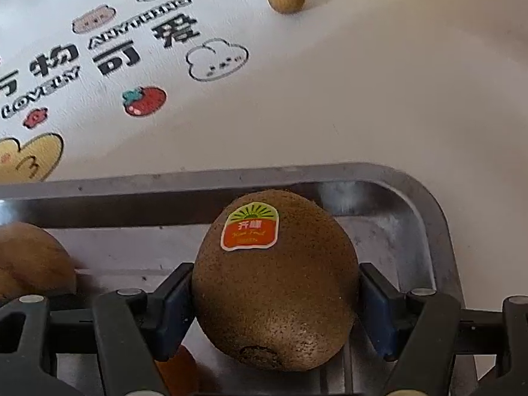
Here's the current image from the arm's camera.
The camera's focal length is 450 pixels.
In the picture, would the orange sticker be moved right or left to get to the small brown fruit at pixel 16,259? left
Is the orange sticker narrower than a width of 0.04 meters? yes
